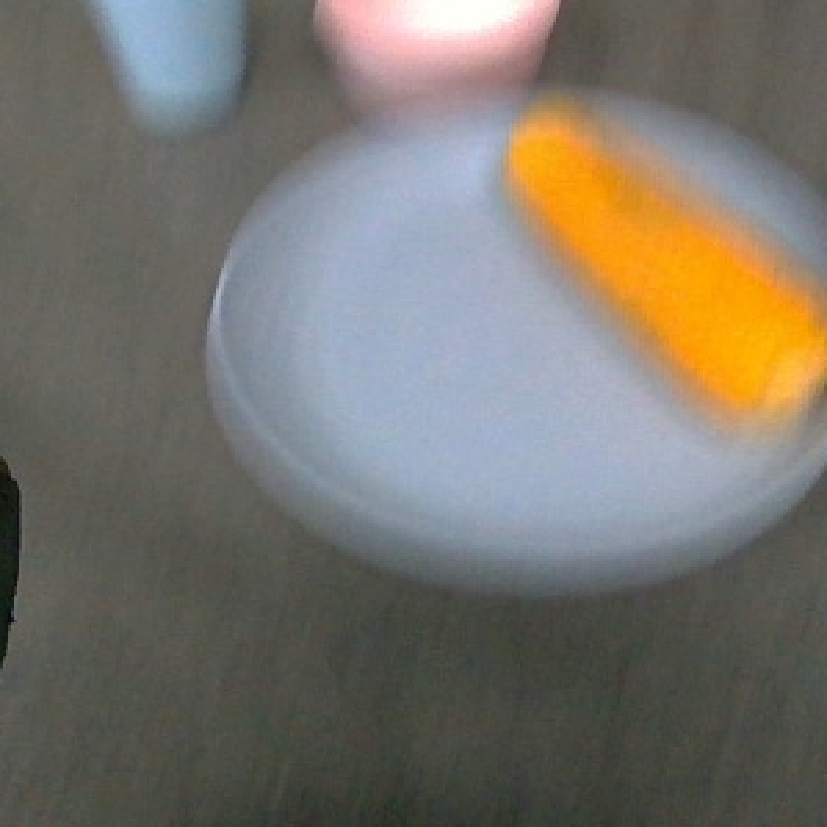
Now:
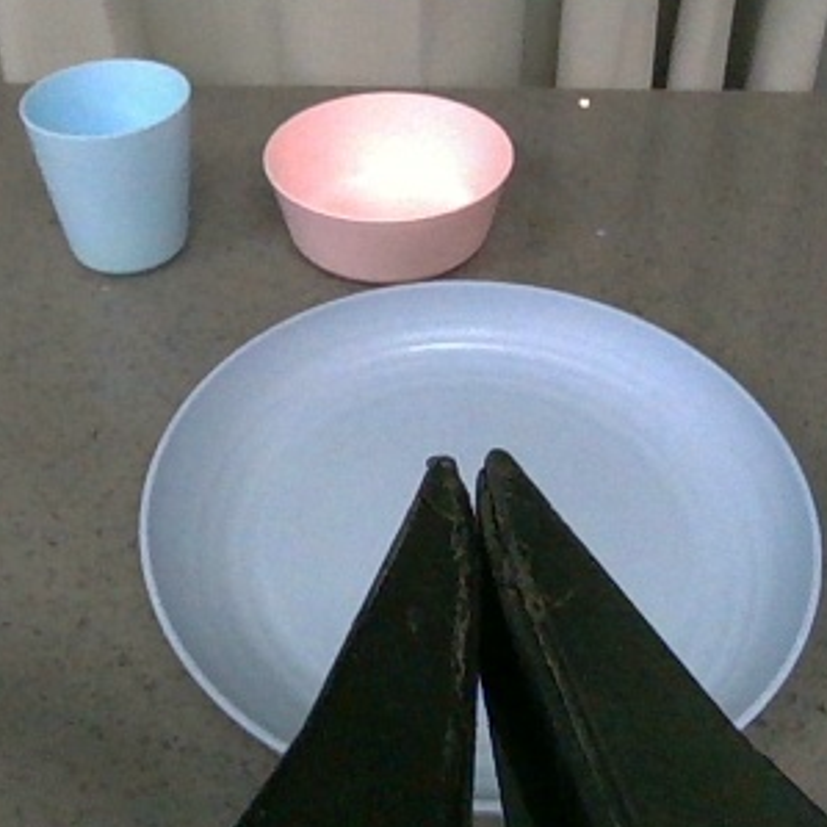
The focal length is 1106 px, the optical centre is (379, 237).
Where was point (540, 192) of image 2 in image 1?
[593, 21]
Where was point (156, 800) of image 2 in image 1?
[239, 564]
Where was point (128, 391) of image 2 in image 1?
[196, 215]
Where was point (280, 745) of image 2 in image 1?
[351, 509]
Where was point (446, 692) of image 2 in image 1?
on the gripper
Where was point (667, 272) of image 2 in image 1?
[720, 94]
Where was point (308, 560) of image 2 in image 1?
[372, 359]
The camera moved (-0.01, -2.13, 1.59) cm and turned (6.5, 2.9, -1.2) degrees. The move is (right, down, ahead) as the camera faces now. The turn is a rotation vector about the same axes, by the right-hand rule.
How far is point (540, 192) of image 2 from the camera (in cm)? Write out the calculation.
In image 1: (593, 21)
Lens distortion: small
With the camera's turn undone = (593, 21) rotated by (-6.5, -2.9, 1.2) degrees = (536, 154)
Shift in y = 154 - 192 = -38 px
Pixels from centre = 154 - 237 = -83 px
Depth = (focal length * move down - pixels from centre * move ahead) / shift = (1106 * (-2.13) - (-83) * 1.59) / (-38) = (-2355.78 - (-131.97)) / (-38) = -2223.81 / (-38) = 58.5 cm
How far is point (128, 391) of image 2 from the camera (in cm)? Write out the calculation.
In image 1: (196, 215)
Lens distortion: small
With the camera's turn undone = (196, 215) rotated by (-6.5, -2.9, 1.2) degrees = (136, 337)
Shift in y = 337 - 391 = -54 px
Pixels from centre = 337 - 237 = 100 px
Depth = (focal length * move down - pixels from centre * move ahead) / shift = (1106 * (-2.13) - 100 * 1.59) / (-54) = (-2355.78 - 159) / (-54) = -2514.78 / (-54) = 46.6 cm
